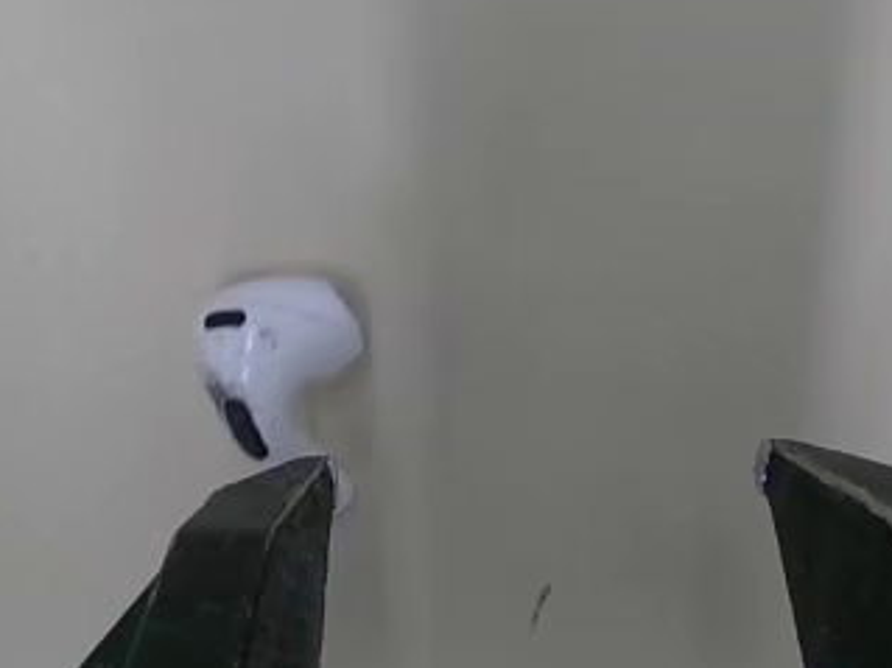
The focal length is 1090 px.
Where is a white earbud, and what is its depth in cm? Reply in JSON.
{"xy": [278, 336], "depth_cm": 12.4}
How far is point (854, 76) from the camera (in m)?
0.123
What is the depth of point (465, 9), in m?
0.117
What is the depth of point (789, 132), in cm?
12.5
